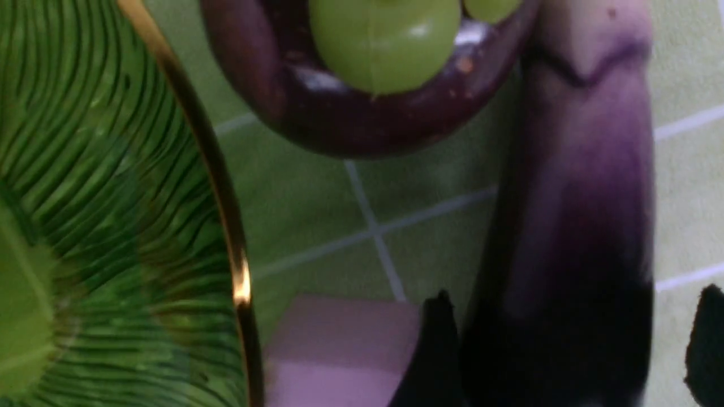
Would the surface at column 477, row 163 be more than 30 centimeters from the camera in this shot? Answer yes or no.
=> No
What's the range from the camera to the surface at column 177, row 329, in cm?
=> 14.3 centimeters
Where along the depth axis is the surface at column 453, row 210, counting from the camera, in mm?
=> 134 millimeters
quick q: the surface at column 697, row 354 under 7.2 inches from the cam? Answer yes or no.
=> Yes
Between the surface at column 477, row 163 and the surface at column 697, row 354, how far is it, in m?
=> 0.063 meters
